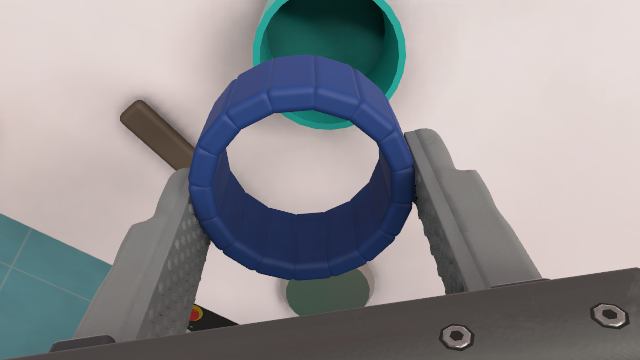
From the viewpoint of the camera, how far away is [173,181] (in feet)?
0.50

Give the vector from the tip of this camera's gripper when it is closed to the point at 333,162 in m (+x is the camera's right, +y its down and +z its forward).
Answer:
(0.012, -0.009, 0.131)

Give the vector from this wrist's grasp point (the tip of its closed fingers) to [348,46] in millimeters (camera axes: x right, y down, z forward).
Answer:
(19, -67, 93)

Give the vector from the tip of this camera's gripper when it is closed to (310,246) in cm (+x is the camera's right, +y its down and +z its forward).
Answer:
(0.1, 2.3, -0.2)

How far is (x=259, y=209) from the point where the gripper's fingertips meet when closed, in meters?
0.02

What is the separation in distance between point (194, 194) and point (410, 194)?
61 millimetres

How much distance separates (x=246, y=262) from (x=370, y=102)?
62mm

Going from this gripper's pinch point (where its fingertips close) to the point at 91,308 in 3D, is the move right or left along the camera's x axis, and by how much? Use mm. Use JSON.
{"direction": "left", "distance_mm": 45}

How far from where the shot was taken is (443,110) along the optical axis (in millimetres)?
281

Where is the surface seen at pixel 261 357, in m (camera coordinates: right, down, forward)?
(-0.008, 0.026, 0.073)

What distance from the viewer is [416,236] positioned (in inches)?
12.78

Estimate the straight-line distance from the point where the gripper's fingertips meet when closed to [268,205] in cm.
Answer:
14.9

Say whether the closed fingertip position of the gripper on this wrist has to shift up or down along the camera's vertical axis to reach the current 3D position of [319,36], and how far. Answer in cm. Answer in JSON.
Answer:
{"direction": "up", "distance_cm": 7.1}

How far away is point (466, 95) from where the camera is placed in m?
0.28

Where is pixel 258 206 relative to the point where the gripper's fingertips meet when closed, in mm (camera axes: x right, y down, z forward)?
(-17, 11, 8)

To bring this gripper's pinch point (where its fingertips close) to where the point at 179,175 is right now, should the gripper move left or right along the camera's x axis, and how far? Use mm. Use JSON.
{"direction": "left", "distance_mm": 39}

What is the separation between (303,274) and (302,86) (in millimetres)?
61

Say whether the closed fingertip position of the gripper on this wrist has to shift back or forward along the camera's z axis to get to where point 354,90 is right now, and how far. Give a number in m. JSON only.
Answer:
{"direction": "back", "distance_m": 0.032}

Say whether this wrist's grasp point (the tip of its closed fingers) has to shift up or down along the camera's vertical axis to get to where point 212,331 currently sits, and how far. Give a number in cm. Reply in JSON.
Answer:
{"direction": "down", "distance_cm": 2.5}

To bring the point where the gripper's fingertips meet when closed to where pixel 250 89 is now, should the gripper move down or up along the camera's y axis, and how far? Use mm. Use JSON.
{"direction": "up", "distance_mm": 22}
